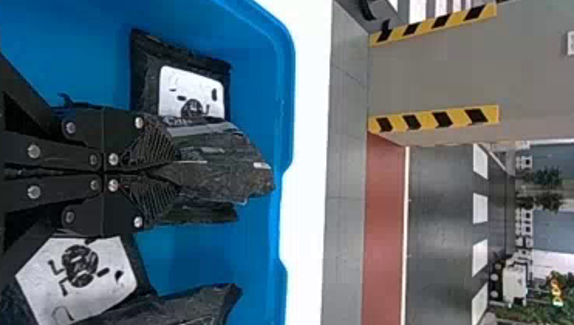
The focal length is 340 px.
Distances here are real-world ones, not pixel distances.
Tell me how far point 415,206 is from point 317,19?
2982 millimetres

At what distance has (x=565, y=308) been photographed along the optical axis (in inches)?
245.89

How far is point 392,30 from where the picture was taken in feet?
7.60

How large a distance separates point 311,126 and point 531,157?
34.785ft

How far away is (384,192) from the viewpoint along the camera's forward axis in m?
2.56

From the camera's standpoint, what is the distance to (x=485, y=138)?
2290 mm

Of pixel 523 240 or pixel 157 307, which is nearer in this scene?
pixel 157 307

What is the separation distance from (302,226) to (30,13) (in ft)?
1.08

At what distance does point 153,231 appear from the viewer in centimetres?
26.6

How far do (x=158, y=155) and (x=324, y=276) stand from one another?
1798 millimetres

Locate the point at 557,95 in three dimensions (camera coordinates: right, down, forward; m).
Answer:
(1.378, -0.343, 1.712)

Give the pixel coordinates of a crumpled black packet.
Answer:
(229, 169)

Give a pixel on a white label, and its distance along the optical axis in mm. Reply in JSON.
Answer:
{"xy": [192, 90], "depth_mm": 266}

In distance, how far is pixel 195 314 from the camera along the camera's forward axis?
0.23m

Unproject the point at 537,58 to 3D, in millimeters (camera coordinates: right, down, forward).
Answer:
(1322, -552, 1779)

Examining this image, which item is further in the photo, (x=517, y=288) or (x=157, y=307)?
(x=517, y=288)

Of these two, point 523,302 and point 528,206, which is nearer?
point 523,302

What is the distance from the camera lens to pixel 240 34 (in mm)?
272

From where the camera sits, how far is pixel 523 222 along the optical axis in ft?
28.80
